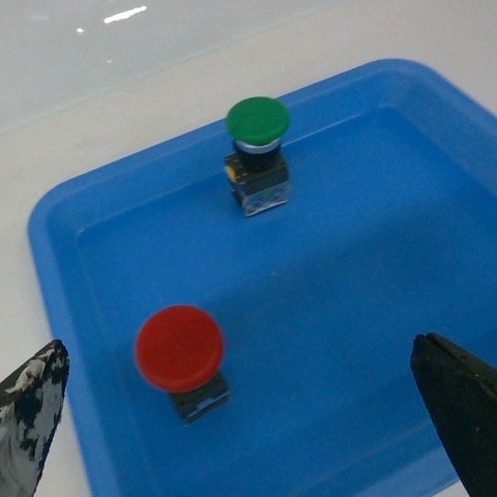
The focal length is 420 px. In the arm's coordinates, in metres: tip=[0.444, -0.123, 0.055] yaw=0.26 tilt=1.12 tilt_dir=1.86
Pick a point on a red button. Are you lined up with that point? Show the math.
Red button: at (179, 349)
Where the gripper would land if lowered vertically: (251, 446)
Offset right in the picture ~ -0.029 m
Offset up in the picture ~ 0.028 m
Picture right, in the arm's axes = (cos(yaw), sin(yaw)) = (cos(0.26), sin(0.26)) = (0.966, 0.257)
Picture up, in the arm's axes = (-sin(yaw), cos(yaw)) = (-0.257, 0.966)
Move = offset right * picture right + offset up * picture up = -0.029 * (0.966, 0.257) + 0.028 * (-0.257, 0.966) = (-0.035, 0.020) m
Goal = tip + move = (0.444, -0.123) + (-0.035, 0.020) = (0.409, -0.103) m
Distance to move = sqrt((-0.035)**2 + 0.020**2) = 0.040 m
Lined up (within 0.02 m)? 0.040 >= 0.02, so no
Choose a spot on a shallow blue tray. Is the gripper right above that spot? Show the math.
Shallow blue tray: at (51, 241)
Where the gripper would land if lowered vertically: (251, 446)
Offset right in the picture ~ -0.125 m
Offset up in the picture ~ 0.126 m
Picture right, in the arm's axes = (cos(yaw), sin(yaw)) = (cos(0.26), sin(0.26)) = (0.966, 0.257)
Picture up, in the arm's axes = (-sin(yaw), cos(yaw)) = (-0.257, 0.966)
Move = offset right * picture right + offset up * picture up = -0.125 * (0.966, 0.257) + 0.126 * (-0.257, 0.966) = (-0.153, 0.090) m
Goal = tip + move = (0.444, -0.123) + (-0.153, 0.090) = (0.291, -0.033) m
Distance to move = sqrt((-0.153)**2 + 0.090**2) = 0.178 m
Lined up (within 0.02 m)? 0.178 >= 0.02, so no
